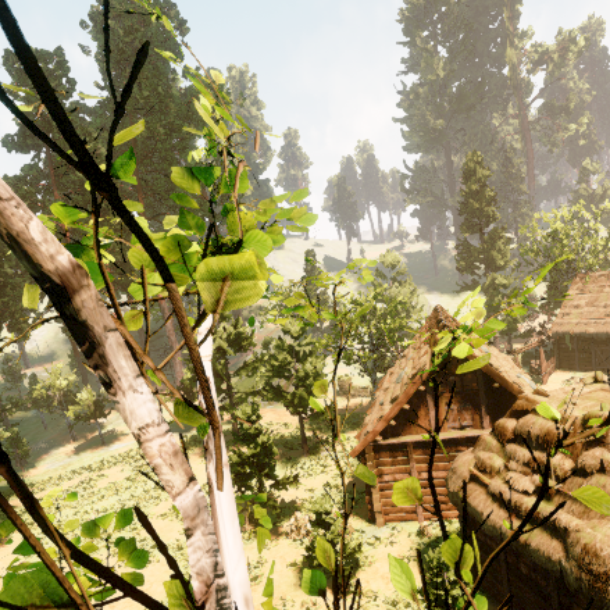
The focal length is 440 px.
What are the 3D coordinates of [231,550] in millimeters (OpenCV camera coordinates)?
(-353, 1193, 2046)

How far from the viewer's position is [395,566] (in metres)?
1.91

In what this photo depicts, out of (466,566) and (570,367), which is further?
(570,367)

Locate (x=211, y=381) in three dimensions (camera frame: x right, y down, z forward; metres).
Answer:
(-0.57, 0.49, 2.76)

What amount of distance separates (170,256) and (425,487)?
17.0 m

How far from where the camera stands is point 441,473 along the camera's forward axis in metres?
17.5

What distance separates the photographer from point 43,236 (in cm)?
115

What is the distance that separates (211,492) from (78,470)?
36647 millimetres

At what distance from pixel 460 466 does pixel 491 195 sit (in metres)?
48.3

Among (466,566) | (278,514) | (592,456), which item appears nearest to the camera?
(466,566)

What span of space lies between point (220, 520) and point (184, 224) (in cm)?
285

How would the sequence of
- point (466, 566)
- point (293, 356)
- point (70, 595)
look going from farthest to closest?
1. point (293, 356)
2. point (466, 566)
3. point (70, 595)

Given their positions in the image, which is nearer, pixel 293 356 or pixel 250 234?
pixel 250 234

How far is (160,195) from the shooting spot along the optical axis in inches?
2109

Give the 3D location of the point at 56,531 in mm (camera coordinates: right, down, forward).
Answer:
(-654, 602, 1153)

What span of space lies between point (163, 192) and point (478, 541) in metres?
48.9

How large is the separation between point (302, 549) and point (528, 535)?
35.6 ft

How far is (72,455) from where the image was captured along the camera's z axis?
37.7 meters

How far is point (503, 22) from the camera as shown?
8365 centimetres

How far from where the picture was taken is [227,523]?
7.01 ft

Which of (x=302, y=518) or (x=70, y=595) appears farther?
(x=302, y=518)

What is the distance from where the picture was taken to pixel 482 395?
17096 mm

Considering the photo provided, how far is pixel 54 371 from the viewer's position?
141ft
